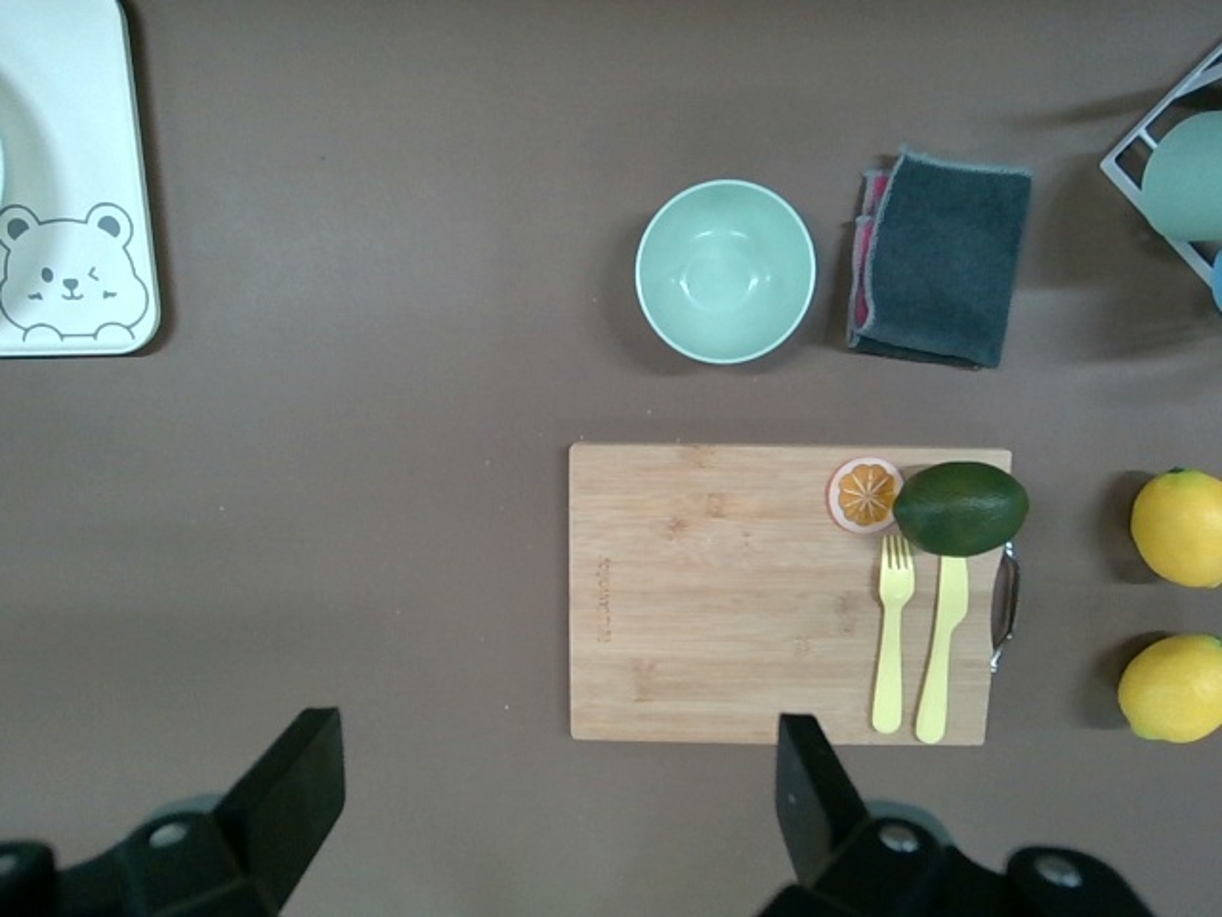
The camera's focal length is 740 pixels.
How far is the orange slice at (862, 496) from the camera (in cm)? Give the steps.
Physical span ≈ 5.7 cm
Opposite edges: (853, 532), (872, 458)
Span in pixels = sqrt((872 - 853)^2 + (532 - 458)^2) = 76 px
Distance = focal length * physical span / span in pixels = 740 * 5.7 / 76 = 55.5 cm
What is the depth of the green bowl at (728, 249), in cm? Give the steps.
Physical span ≈ 12.1 cm
Opposite edges: (726, 180), (726, 362)
Span in pixels = 362 - 180 = 182 px
Distance = focal length * physical span / span in pixels = 740 * 12.1 / 182 = 49.2 cm
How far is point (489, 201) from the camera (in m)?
0.54
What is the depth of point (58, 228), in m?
0.55
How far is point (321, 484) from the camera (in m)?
0.58
